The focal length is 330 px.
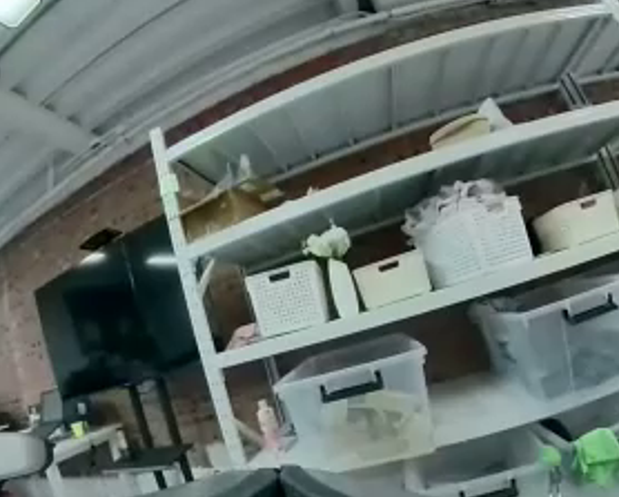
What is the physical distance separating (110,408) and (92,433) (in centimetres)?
26.2

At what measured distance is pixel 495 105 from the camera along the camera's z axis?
1.133 meters

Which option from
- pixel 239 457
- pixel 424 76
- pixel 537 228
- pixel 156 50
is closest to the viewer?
pixel 239 457

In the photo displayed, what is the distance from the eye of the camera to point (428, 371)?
1494 millimetres

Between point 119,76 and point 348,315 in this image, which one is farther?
point 119,76

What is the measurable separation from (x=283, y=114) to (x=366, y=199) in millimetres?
477

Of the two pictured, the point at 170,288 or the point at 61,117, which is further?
the point at 61,117

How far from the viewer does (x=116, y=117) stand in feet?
7.409

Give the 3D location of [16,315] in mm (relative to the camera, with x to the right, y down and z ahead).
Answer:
(-2509, 490, 2241)

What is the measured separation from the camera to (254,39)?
2108mm

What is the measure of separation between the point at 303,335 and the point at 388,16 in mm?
1805

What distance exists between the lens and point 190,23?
1.813 metres

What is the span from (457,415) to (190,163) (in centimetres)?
145.9

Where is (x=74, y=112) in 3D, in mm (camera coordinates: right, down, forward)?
(-1628, -1024, 2035)

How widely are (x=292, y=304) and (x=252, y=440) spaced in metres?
0.619

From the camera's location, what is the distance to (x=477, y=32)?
3.619 feet

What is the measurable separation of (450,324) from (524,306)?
342 millimetres

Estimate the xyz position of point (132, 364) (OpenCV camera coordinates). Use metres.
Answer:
(-0.855, 0.542, 1.421)

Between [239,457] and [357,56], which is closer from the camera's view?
[239,457]

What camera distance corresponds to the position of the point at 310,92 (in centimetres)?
119.2

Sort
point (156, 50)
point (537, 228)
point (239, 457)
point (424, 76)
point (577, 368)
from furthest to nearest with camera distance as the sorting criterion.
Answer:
point (156, 50) > point (424, 76) > point (537, 228) > point (239, 457) > point (577, 368)

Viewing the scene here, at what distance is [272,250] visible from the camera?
1563 millimetres

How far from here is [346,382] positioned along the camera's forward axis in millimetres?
837
